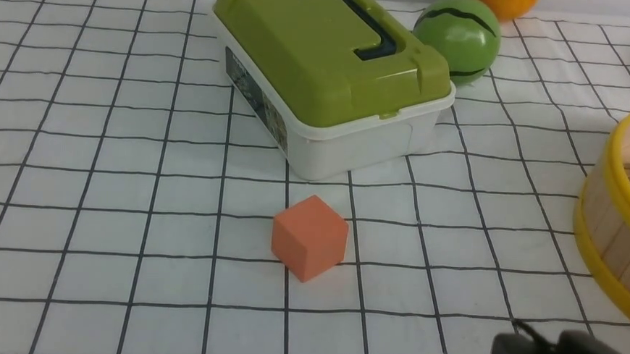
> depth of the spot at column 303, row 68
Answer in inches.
17.7 in
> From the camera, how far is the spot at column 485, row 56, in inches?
22.8 in
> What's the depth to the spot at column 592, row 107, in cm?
62.1 cm
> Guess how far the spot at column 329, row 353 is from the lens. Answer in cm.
38.6 cm
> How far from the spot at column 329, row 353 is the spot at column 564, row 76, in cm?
41.3 cm
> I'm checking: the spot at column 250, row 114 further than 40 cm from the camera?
yes
